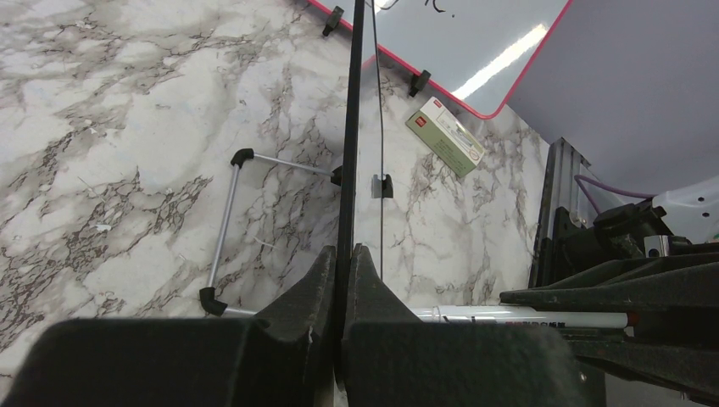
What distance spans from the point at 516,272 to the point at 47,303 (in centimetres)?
48.2

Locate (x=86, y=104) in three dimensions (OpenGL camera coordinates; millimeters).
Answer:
(-229, 85, -301)

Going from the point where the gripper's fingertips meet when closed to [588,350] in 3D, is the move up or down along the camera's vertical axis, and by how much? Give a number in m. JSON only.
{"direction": "down", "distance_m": 0.041}

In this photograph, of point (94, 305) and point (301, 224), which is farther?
point (301, 224)

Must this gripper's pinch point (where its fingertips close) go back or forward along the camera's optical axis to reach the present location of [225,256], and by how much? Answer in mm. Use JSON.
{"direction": "forward", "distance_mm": 154}

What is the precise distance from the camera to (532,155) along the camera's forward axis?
675 millimetres

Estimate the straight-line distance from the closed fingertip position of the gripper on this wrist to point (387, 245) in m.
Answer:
0.252

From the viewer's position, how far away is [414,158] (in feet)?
1.610

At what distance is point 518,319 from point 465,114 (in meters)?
0.506

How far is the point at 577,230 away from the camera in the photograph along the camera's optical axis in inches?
23.85

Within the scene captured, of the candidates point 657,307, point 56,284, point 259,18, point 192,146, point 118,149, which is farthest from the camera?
point 259,18

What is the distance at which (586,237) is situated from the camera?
1.736ft

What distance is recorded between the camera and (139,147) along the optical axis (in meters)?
0.307

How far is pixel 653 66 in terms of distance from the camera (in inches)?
24.91

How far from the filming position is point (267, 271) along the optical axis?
31.5 cm

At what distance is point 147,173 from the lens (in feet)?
0.986

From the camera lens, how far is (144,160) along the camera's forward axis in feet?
0.999

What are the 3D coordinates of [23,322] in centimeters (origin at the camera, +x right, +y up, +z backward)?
(-20.6, -7.0, -22.1)

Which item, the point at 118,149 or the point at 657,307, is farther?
the point at 118,149

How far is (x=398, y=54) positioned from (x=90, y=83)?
37.6 cm

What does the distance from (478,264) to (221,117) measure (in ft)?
1.121

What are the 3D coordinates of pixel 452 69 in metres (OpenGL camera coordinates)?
(0.131, 0.203, -0.538)

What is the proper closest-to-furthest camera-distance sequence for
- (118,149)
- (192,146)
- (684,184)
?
1. (118,149)
2. (192,146)
3. (684,184)

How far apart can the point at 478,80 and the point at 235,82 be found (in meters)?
0.348

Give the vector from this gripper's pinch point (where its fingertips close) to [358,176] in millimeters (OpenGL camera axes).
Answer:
(5, 32, -12)

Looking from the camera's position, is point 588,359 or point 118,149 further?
point 118,149

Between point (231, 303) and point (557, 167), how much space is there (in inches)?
25.04
